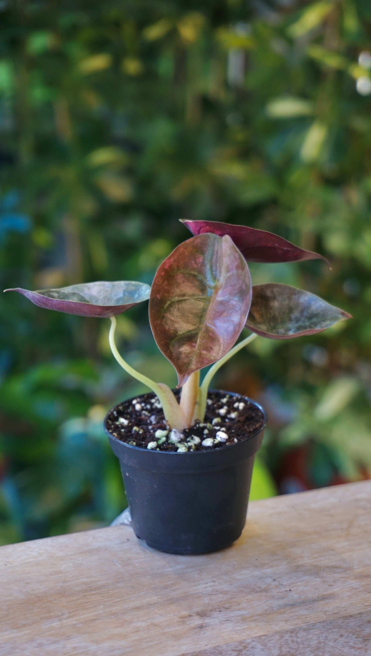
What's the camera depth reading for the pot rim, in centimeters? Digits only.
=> 52.5
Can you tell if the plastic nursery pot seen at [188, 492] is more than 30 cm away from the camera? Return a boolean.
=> True
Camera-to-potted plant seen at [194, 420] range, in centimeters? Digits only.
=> 57.7
